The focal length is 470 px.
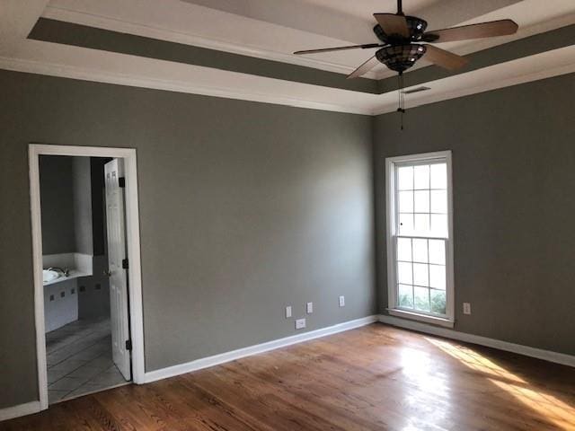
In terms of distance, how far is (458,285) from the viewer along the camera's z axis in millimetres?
5004

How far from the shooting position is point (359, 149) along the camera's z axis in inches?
227

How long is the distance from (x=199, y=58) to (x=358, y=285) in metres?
3.29

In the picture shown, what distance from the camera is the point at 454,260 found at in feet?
16.5

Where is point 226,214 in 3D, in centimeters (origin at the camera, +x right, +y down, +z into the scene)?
(-60, -1, 460)

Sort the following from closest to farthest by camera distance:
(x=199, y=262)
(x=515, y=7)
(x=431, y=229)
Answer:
1. (x=515, y=7)
2. (x=199, y=262)
3. (x=431, y=229)

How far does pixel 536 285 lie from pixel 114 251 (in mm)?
3954

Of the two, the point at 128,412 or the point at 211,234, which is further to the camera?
the point at 211,234

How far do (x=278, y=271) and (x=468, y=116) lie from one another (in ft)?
8.43

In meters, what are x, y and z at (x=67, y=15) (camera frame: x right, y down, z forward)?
(-1.46, -1.33, 3.10)

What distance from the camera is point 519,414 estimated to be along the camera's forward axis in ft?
10.8

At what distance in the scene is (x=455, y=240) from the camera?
5000mm

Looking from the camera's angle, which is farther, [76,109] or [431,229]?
[431,229]

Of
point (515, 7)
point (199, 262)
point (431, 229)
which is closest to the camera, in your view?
point (515, 7)

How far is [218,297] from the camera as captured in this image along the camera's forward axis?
455 cm

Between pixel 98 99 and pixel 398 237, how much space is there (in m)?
3.64

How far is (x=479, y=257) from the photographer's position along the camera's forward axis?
4.80 metres

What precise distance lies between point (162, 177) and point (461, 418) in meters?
3.07

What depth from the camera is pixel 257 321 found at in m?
4.83

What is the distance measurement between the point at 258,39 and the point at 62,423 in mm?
3257

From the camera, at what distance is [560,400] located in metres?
3.47

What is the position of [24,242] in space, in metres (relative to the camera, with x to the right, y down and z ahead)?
(-1.99, 0.21, 3.53)

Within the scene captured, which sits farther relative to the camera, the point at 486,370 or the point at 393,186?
the point at 393,186
